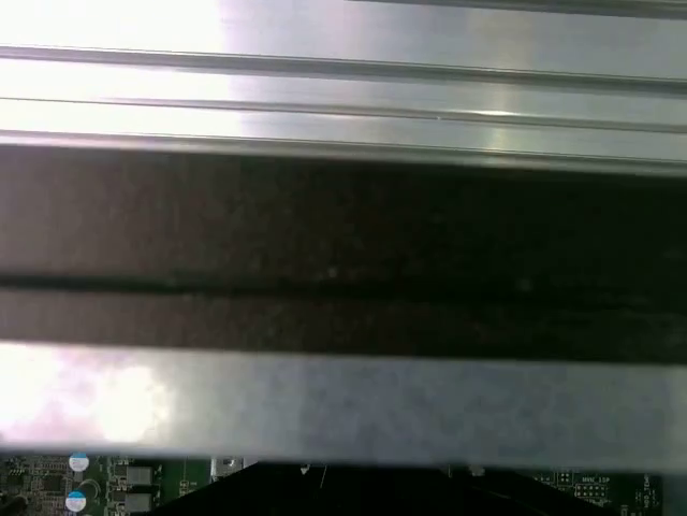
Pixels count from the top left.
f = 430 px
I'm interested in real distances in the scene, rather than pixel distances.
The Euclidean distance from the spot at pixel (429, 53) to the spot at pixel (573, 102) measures 70 millimetres.
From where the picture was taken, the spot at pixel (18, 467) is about 171 millimetres away.
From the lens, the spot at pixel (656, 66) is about 192 millimetres away.
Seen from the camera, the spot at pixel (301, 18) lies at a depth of 194 millimetres.
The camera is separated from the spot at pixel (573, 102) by 195 millimetres.
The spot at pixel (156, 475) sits 169 millimetres from the camera.
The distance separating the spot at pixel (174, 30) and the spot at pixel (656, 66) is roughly 221 millimetres.
